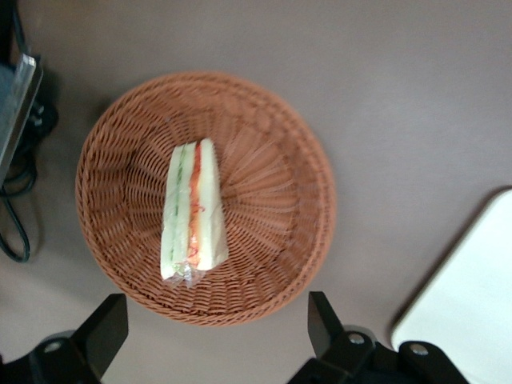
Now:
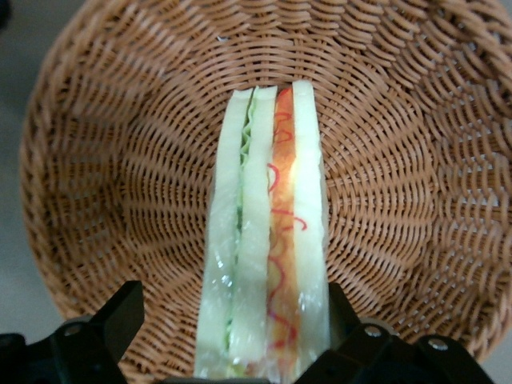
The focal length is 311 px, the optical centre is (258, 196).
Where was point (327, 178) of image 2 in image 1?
[230, 185]
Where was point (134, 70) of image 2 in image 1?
[125, 142]
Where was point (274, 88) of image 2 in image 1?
[194, 143]
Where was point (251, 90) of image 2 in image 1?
[183, 146]
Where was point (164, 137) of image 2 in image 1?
[145, 172]
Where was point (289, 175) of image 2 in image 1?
[197, 188]
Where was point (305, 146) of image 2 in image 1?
[205, 174]
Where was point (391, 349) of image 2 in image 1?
on the gripper
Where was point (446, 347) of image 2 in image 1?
on the gripper
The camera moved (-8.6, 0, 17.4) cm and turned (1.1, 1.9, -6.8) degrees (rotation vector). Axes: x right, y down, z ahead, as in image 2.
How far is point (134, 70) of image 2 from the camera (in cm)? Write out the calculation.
Same point in image 1: (125, 142)
Lens distortion: small
With the camera's turn undone = (125, 142) rotated by (-1.1, -1.9, 6.8) degrees = (120, 131)
Disparity in y = 131 − 70 = 61 px
Pixels from centre = 131 − 196 = -65 px
Depth = (focal length × move down − pixels from centre × move ahead) ÷ disparity = (311 × 0 − (-65) × 17.4) ÷ 61 = (0 − (-1131)) ÷ 61 = 1131 ÷ 61 = 18.5 cm
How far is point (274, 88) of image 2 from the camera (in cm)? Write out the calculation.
Same point in image 1: (194, 143)
Lens distortion: small
With the camera's turn undone = (194, 143) rotated by (-1.1, -1.9, 6.8) degrees = (190, 141)
Disparity in x = 190 − 274 = -84 px
Pixels from centre = 190 − 258 = -68 px
Depth = (focal length × move right − pixels from centre × move ahead) ÷ disparity = (311 × (-8.6) − (-68) × 17.4) ÷ (-84) = (-2674.6 − (-1183.2)) ÷ (-84) = -1491.4 ÷ (-84) = 17.8 cm
